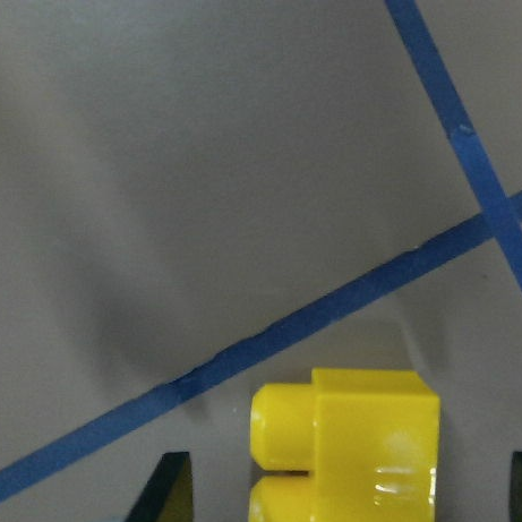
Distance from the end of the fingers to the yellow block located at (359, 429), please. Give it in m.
0.010 m
